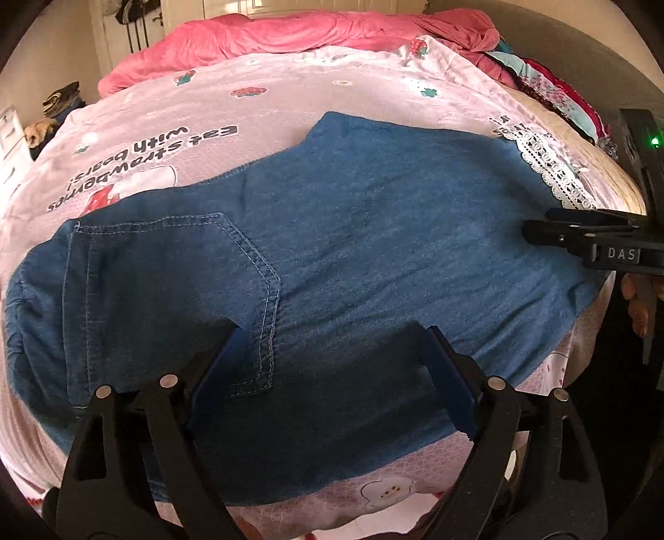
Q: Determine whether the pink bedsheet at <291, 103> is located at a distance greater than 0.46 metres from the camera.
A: no
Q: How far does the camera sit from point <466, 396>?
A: 0.065 metres
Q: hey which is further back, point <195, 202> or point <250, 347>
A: point <195, 202>
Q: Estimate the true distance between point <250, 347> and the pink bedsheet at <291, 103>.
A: 0.294 metres
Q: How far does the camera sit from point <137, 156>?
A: 0.204 metres
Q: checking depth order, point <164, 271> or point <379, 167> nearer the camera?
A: point <164, 271>
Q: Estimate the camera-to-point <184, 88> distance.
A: 0.342 metres
